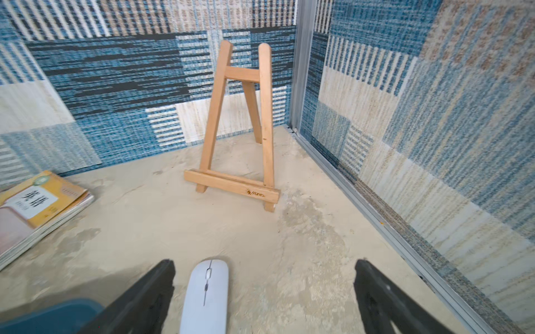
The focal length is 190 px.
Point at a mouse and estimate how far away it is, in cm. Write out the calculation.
Pixel: (207, 292)
Endpoints: (185, 296), (227, 298)
Apparent size = sqrt((227 - 185)^2 + (298 - 296)^2) = 42 px
Real size: about 5.7 cm
Distance = focal length * real size / apparent size = 190 * 5.7 / 42 = 25.8 cm
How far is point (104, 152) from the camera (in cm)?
48.2
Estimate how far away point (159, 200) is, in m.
0.397
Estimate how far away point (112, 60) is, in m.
0.395
